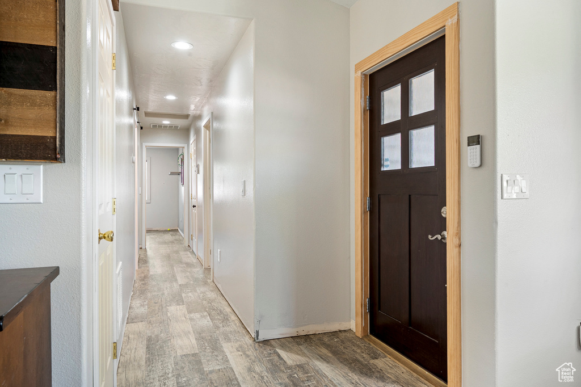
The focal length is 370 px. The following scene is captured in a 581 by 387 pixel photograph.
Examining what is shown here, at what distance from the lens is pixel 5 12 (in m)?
1.15

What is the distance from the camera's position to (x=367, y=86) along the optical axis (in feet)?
9.01

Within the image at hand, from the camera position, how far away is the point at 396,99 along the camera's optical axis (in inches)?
95.7

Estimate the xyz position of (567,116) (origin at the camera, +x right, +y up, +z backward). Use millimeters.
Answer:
(1340, 374, -1803)

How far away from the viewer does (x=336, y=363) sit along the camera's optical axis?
2.33 metres

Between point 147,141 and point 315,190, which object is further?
point 147,141

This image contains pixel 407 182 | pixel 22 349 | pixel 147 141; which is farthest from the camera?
pixel 147 141

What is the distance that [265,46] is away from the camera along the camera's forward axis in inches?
107

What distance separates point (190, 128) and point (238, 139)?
14.1ft

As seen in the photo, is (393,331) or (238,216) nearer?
(393,331)

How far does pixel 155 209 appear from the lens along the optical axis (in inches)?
394

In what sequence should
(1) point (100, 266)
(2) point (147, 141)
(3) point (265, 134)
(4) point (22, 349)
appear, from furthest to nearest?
(2) point (147, 141), (3) point (265, 134), (1) point (100, 266), (4) point (22, 349)

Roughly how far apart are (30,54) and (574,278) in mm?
2439

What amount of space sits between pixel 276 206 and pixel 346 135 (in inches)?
31.1

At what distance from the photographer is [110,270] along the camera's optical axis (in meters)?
1.93

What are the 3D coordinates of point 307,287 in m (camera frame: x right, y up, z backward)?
(0.13, -0.71, -2.82)

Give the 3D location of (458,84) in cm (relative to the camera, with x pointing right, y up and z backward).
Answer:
(82, 53, -182)

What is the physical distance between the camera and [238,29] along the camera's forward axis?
9.49ft

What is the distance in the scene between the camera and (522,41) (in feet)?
5.55

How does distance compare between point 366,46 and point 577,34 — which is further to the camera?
point 366,46

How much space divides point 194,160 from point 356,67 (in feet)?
13.7

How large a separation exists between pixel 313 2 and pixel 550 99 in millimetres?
1798

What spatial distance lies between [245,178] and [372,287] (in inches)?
49.8
